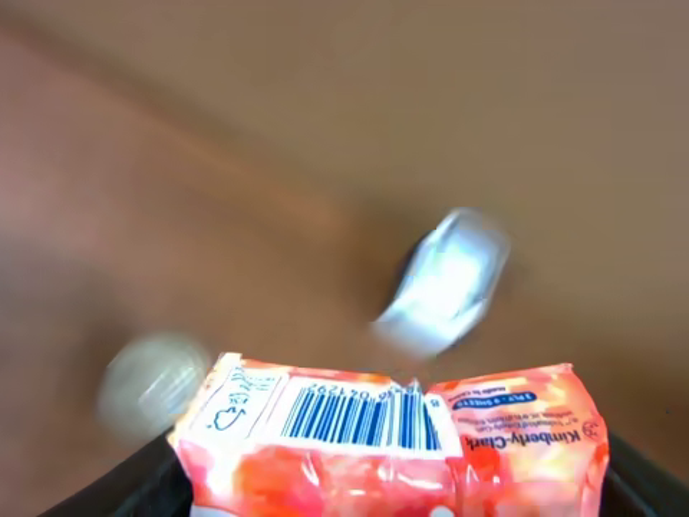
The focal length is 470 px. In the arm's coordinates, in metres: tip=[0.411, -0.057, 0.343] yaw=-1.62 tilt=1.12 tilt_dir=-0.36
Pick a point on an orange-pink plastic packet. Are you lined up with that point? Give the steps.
Orange-pink plastic packet: at (507, 448)
Spot straight below the gripper: (386, 424)
Error right in the picture ≈ 0.003 m
Error up in the picture ≈ -0.009 m
Picture right, in the arm's axes = (cos(yaw), sin(yaw)) = (cos(-1.62), sin(-1.62)) = (-0.049, -0.999)
Picture up, in the arm's axes = (-sin(yaw), cos(yaw)) = (0.999, -0.049)
Move = error right * picture right + error up * picture up = 0.003 * (-0.049, -0.999) + (-0.009) * (0.999, -0.049) = (-0.009, -0.003) m
New position = tip + move = (0.411, -0.057) + (-0.009, -0.003) = (0.402, -0.060) m
Length of the move = sqrt((-0.009)^2 + (-0.003)^2) = 0.009 m
Lined up (within 0.02 m)? 0.009 < 0.02, so yes
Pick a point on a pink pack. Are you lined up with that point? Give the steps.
Pink pack: at (391, 445)
Spot straight below the gripper: (386, 424)
Error right in the picture ≈ -0.013 m
Error up in the picture ≈ -0.009 m
Picture right, in the arm's axes = (cos(yaw), sin(yaw)) = (cos(-1.62), sin(-1.62)) = (-0.049, -0.999)
Picture up, in the arm's axes = (-sin(yaw), cos(yaw)) = (0.999, -0.049)
Move = error right * picture right + error up * picture up = -0.013 * (-0.049, -0.999) + (-0.009) * (0.999, -0.049) = (-0.008, 0.013) m
New position = tip + move = (0.411, -0.057) + (-0.008, 0.013) = (0.403, -0.044) m
Length of the move = sqrt((-0.008)^2 + 0.013^2) = 0.015 m
Lined up (within 0.02 m)? 0.015 < 0.02, so yes
